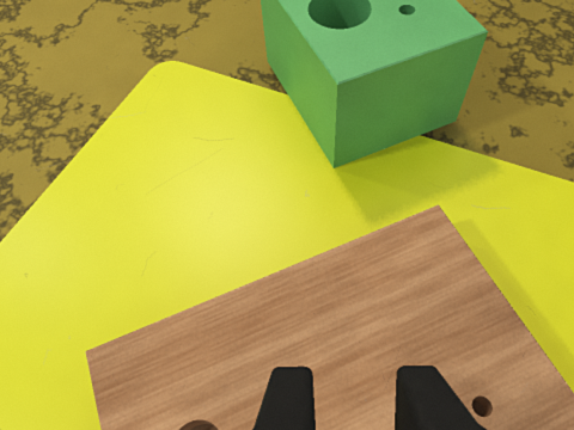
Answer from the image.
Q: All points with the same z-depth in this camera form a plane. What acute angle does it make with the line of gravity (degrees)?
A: 59
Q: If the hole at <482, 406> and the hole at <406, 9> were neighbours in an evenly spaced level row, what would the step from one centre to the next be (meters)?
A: 0.130
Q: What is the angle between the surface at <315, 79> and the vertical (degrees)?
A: 0
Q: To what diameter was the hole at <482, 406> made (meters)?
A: 0.005
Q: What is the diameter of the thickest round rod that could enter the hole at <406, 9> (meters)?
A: 0.006
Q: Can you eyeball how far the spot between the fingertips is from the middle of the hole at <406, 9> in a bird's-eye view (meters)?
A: 0.141
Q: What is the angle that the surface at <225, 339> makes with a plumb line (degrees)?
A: 90
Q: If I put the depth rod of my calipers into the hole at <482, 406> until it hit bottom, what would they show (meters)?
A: 0.007
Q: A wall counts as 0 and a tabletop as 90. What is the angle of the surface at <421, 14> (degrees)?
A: 88
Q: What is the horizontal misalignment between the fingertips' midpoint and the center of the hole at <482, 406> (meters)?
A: 0.038
